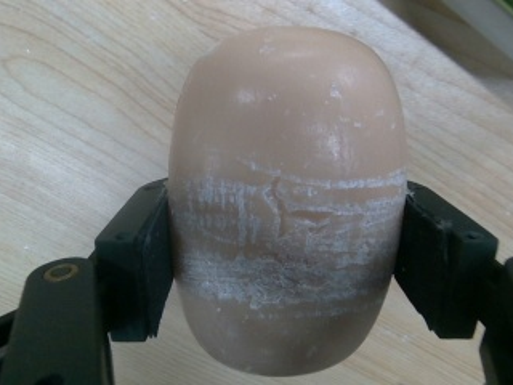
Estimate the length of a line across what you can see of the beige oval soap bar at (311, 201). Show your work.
Real size ≈ 5.4 cm
Edges: (170, 201), (403, 201)
Apparent size = 403 - 170 = 233 px
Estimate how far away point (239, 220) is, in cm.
7.3
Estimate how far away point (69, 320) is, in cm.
5.6
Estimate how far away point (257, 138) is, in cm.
6.9
